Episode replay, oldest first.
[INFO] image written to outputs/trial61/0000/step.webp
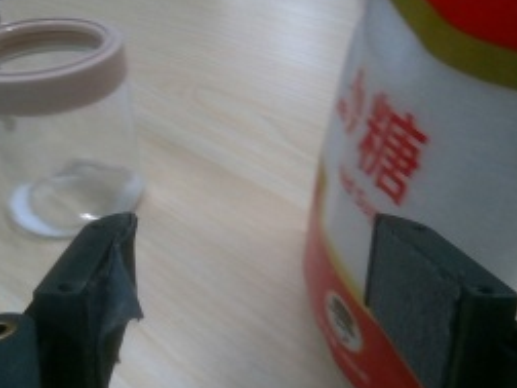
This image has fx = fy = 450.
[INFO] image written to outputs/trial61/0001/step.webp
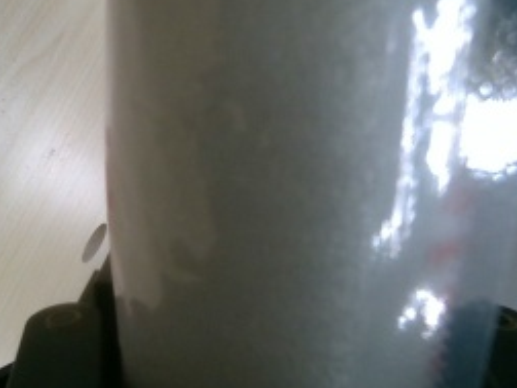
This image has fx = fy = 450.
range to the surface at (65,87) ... 28.8 cm
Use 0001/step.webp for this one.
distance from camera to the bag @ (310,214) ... 5.4 cm
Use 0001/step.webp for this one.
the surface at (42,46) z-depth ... 24.5 cm
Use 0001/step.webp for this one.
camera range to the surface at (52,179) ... 32.9 cm
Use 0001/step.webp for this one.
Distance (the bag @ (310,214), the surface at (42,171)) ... 30.0 cm
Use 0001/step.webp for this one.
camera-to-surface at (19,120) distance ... 25.5 cm
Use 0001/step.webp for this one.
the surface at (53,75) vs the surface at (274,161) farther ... The surface at (53,75)
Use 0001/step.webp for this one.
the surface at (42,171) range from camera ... 30.6 cm
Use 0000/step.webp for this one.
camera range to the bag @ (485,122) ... 9.9 cm
